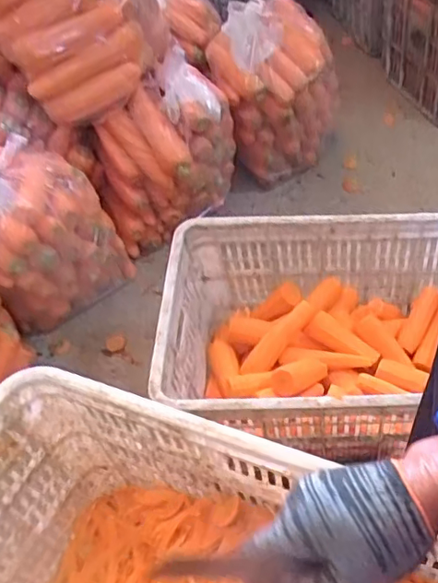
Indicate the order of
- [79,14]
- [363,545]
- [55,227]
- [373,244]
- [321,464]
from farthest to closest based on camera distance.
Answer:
[79,14]
[55,227]
[373,244]
[321,464]
[363,545]

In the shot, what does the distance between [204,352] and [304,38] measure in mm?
742

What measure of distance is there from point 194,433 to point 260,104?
86.6cm

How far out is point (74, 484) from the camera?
86.0 centimetres

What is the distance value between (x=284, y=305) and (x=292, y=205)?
0.509m

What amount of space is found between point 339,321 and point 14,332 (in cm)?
57.0

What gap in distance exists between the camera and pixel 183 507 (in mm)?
770

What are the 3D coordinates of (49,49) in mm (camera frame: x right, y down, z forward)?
(-274, -397, 1204)

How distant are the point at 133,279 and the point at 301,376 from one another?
56.2cm

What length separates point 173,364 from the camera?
0.830 m

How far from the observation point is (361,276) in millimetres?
984

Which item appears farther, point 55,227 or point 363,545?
point 55,227

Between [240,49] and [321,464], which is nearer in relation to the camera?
[321,464]

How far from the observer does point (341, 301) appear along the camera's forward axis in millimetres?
978

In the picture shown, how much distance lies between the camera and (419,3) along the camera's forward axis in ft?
5.028

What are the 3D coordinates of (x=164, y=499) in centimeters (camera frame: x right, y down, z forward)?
(-7.9, 30.6, 80.0)

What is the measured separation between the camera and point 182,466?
0.734m

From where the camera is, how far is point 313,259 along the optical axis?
3.177ft

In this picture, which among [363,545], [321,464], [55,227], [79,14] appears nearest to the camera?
[363,545]

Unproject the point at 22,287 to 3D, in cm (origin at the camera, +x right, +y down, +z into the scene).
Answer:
(-32.1, 1.3, 107.5)

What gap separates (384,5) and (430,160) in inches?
25.97

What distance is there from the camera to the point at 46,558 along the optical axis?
0.819 m

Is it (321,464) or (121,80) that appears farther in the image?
(121,80)
